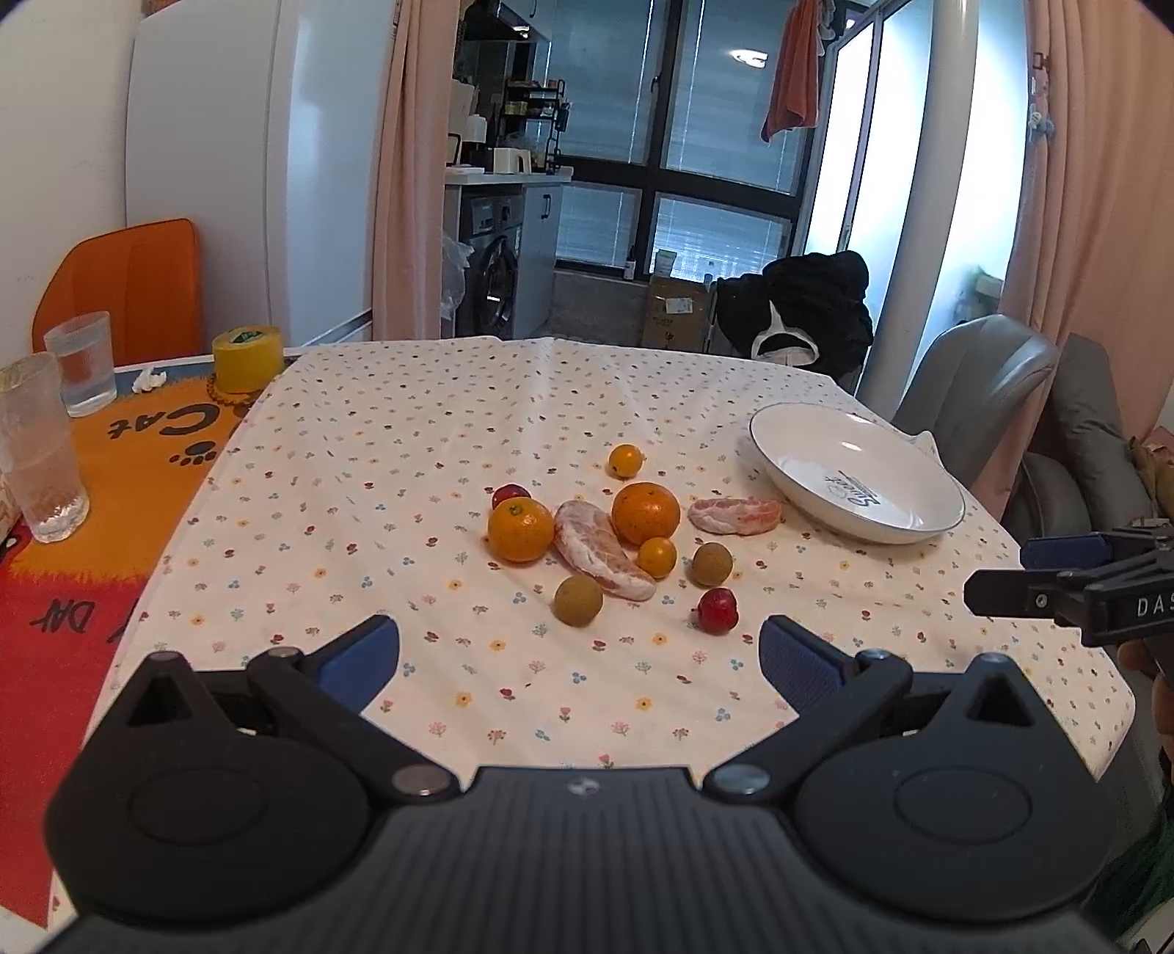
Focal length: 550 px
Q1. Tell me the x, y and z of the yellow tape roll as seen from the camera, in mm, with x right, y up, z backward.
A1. (-338, 136, -463)

